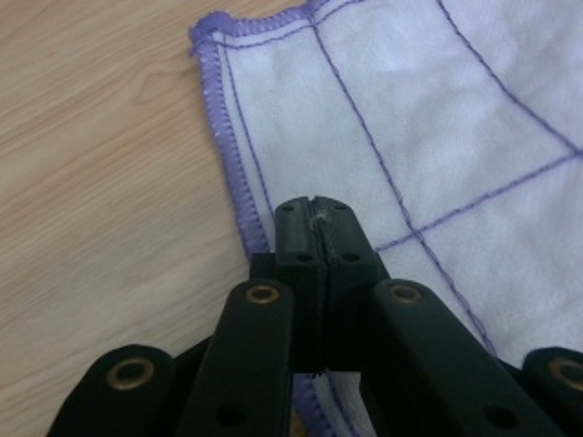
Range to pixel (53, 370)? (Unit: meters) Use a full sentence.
Pixel (53, 370) has a depth from the camera of 0.105 meters.

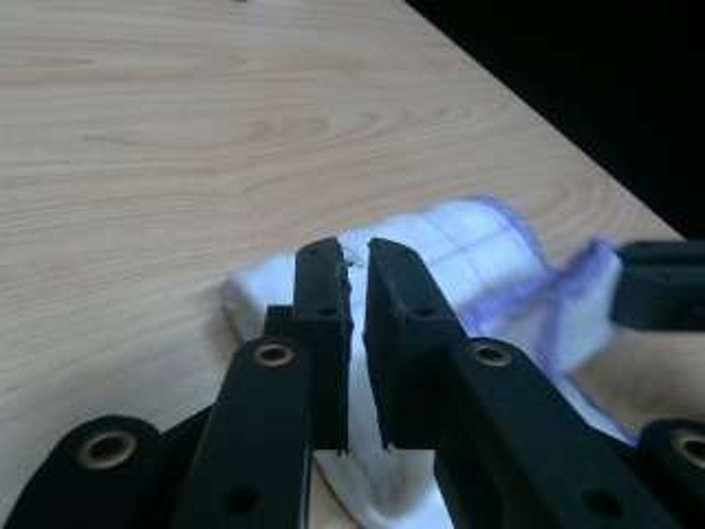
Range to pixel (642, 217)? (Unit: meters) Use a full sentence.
Pixel (642, 217) has a depth from the camera of 0.413 meters.

